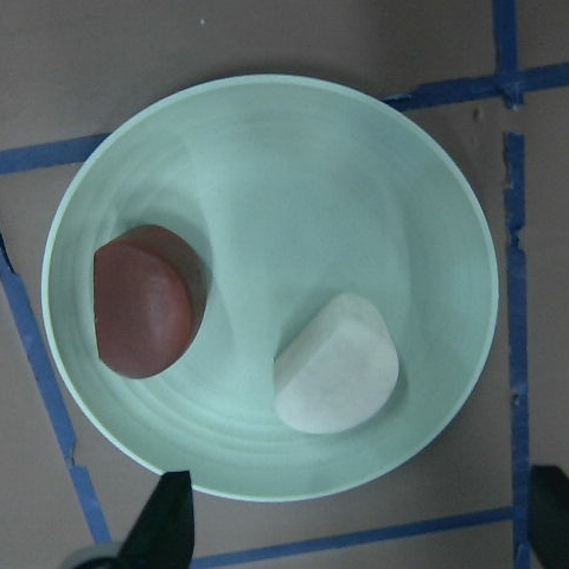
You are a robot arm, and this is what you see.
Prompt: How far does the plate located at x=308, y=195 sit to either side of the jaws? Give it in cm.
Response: Something like 1.5 centimeters to the left.

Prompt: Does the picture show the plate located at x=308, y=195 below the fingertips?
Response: No.

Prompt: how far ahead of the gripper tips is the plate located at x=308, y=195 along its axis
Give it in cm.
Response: Roughly 9.6 centimeters ahead of the tips.

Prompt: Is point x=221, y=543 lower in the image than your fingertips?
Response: Yes.

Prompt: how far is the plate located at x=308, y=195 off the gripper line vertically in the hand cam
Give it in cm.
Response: Moving 8.8 centimeters up aligns it.

